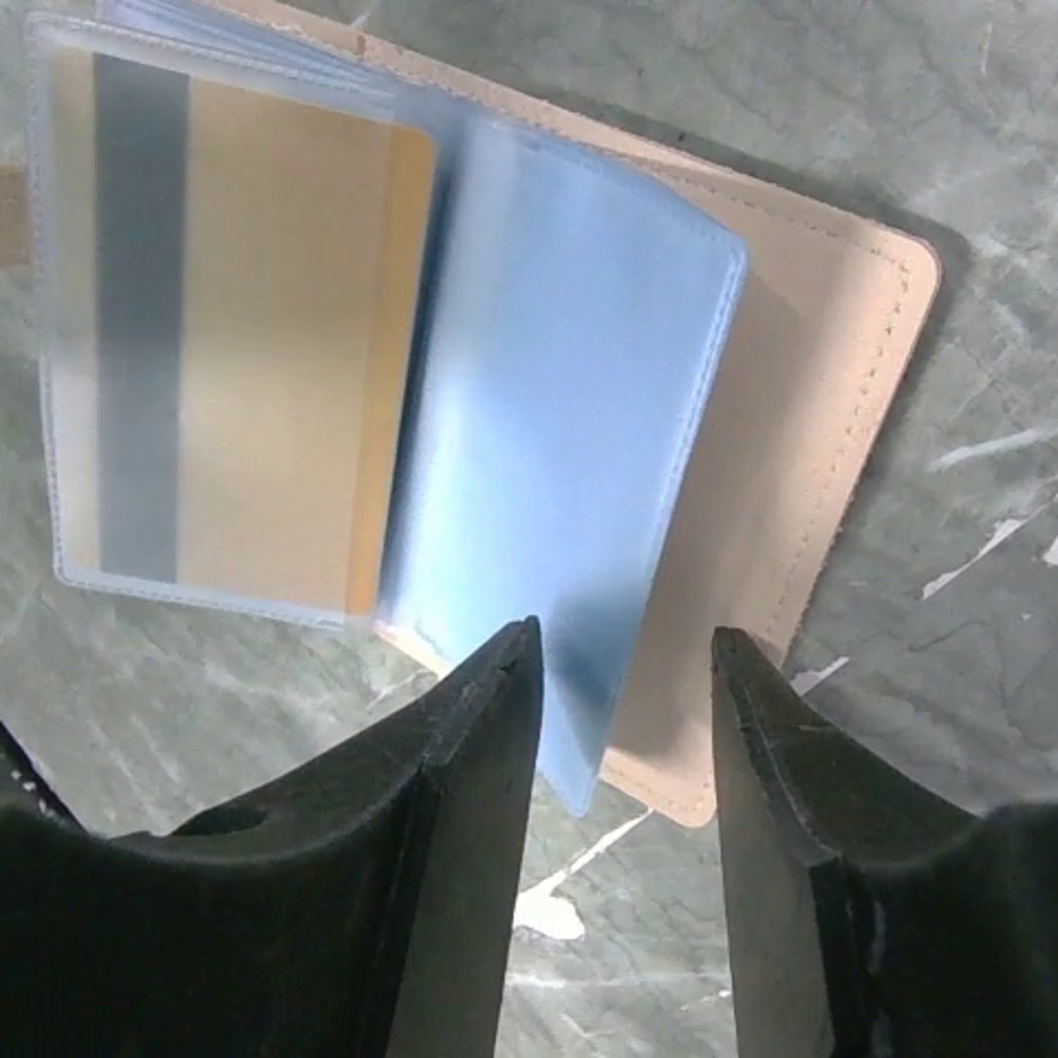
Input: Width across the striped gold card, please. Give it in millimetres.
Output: 55
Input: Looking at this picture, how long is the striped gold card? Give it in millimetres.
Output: 86
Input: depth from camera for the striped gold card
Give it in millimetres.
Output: 144
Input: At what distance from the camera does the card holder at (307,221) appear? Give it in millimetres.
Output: 144
